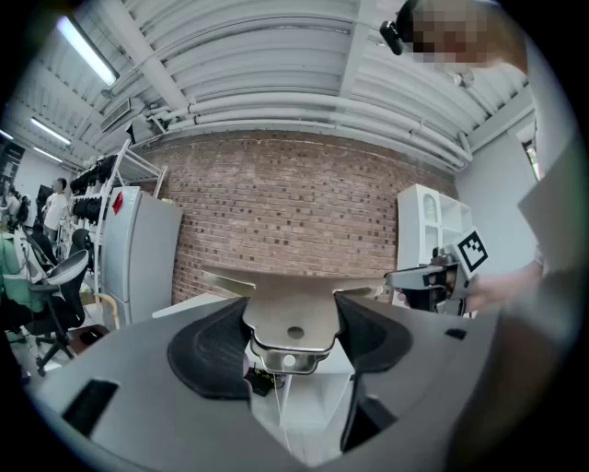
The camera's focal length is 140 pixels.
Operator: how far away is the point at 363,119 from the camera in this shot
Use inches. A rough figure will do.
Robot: About 42 inches.
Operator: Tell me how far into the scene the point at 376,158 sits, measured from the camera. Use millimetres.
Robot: About 1307 millimetres.
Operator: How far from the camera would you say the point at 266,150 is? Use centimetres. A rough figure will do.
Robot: About 130 centimetres.
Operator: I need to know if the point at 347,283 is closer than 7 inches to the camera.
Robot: Yes.
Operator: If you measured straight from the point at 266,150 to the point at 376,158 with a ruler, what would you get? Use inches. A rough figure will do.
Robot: About 48 inches.
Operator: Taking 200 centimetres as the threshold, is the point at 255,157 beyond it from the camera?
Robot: No.
